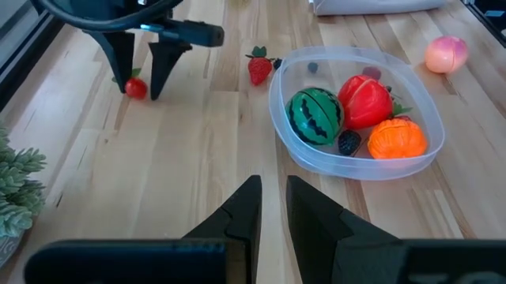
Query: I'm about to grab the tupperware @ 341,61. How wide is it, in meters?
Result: roughly 0.199 meters
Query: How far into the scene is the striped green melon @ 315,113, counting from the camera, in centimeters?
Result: It's 23.8 centimeters away.
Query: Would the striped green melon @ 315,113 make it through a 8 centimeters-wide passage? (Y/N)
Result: Y.
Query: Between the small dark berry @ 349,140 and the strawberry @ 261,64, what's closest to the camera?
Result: the small dark berry
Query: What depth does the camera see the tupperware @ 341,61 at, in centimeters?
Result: That's 34.1 centimeters.
